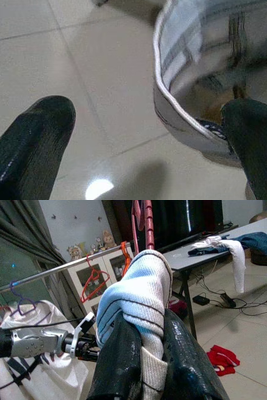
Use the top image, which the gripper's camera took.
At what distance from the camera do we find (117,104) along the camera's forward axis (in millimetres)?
891

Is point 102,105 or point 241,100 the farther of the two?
point 102,105

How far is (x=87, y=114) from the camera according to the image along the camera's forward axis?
848mm

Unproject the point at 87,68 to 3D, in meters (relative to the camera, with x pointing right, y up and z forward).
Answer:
(-0.171, 0.115, 0.924)

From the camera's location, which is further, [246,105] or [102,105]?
[102,105]

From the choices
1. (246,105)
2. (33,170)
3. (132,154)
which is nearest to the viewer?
(33,170)

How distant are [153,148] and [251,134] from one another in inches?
30.81

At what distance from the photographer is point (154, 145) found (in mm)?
857

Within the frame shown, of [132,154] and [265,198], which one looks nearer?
[265,198]

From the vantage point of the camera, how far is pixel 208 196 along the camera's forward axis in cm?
82.8

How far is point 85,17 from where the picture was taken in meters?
1.035

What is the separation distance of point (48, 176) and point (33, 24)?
1007 mm

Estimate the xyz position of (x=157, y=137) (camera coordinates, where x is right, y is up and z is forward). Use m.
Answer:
(0.081, -0.130, 0.872)

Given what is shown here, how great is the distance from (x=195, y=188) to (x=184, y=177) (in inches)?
1.85

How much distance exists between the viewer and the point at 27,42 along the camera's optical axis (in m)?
0.914

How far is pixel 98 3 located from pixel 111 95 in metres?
0.457

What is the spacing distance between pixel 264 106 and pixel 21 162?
0.254 feet

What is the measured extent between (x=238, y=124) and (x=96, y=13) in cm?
106.2

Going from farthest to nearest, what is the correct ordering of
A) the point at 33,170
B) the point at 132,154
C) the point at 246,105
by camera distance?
1. the point at 132,154
2. the point at 246,105
3. the point at 33,170

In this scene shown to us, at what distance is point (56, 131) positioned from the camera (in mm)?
81

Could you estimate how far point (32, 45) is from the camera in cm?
91.2

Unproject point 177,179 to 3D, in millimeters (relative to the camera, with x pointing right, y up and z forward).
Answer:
(142, -258, 830)

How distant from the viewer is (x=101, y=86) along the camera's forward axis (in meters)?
0.906
